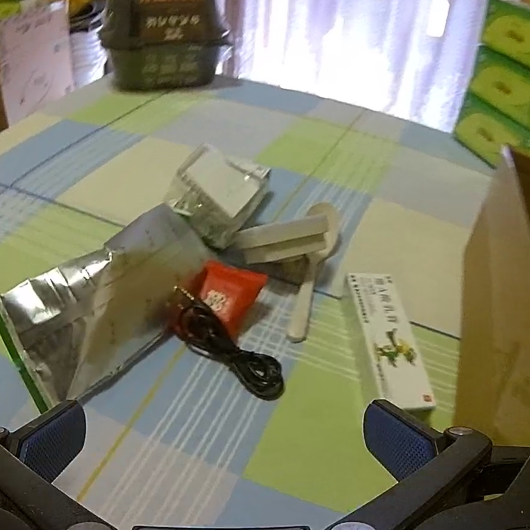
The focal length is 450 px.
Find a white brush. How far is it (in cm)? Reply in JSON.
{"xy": [282, 240], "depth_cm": 33.4}
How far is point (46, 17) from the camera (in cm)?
113.8
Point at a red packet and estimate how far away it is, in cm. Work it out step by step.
Position in the image: (228, 294)
Opposite edges: (202, 278), (252, 307)
Apparent size = √((252 − 202)² + (307 − 278)²) = 58 px
True size ≈ 4.2 cm
Depth = focal length × true size / apparent size = 450 × 4.2 / 58 = 32.6 cm
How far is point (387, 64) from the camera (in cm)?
131.1
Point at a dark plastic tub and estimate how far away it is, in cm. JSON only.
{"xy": [162, 38], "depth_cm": 59.6}
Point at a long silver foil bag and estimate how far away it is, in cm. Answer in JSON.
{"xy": [95, 312], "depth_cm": 27.7}
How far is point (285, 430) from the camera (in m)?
0.273
